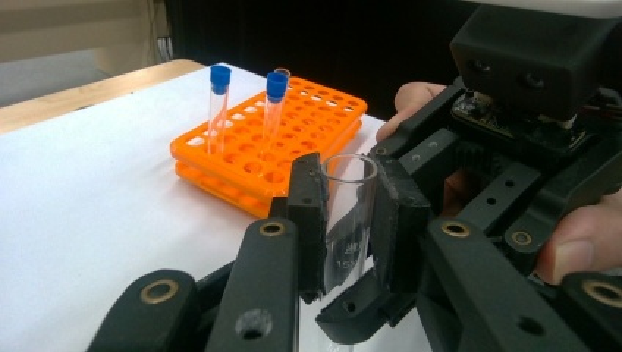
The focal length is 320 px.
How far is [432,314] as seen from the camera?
7.1 cm

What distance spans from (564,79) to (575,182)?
1.26 inches

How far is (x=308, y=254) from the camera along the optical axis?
83 mm

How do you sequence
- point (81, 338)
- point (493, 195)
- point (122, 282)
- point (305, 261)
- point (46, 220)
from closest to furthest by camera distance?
1. point (305, 261)
2. point (493, 195)
3. point (81, 338)
4. point (122, 282)
5. point (46, 220)

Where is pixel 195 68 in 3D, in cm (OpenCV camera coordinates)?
(-22.1, -20.8, 61.0)

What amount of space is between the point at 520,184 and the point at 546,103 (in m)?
0.03

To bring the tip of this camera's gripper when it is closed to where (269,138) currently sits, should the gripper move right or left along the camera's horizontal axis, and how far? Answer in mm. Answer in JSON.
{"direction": "left", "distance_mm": 46}

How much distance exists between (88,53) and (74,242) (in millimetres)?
2229

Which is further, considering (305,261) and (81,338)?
(81,338)

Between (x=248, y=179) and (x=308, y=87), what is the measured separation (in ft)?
0.74

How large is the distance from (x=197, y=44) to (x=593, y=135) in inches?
57.65

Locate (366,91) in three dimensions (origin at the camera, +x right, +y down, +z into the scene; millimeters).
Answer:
(192, -294, 1109)

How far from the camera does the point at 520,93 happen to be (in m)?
0.11

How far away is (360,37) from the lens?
3.399ft

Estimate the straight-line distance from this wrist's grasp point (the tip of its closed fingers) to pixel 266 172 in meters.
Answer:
0.18

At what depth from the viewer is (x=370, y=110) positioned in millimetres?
1130

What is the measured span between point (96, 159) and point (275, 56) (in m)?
1.04

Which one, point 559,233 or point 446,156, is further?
point 446,156

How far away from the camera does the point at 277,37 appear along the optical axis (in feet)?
3.99

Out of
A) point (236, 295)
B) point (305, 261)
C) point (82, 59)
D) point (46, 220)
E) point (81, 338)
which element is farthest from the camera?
point (82, 59)

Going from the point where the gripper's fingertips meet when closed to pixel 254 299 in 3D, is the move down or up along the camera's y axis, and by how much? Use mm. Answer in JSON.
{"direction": "down", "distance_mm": 19}

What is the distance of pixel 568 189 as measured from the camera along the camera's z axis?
0.10 metres

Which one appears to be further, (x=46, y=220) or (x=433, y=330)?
(x=46, y=220)

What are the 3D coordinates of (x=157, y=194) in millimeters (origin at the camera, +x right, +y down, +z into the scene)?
(-148, 18, 307)

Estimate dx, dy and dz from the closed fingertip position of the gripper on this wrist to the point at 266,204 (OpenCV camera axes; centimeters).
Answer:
(-4.9, 2.3, 17.0)

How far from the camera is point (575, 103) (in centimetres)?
10.2

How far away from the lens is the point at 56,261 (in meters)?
0.24
